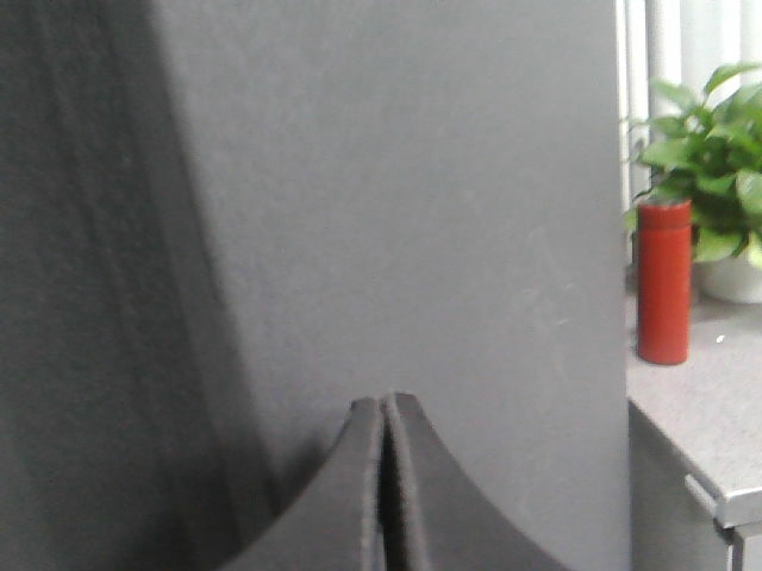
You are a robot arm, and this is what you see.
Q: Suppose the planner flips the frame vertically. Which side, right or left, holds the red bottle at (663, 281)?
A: right
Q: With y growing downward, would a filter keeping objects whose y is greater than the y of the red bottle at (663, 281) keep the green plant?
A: no
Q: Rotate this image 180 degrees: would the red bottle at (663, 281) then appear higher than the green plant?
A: yes
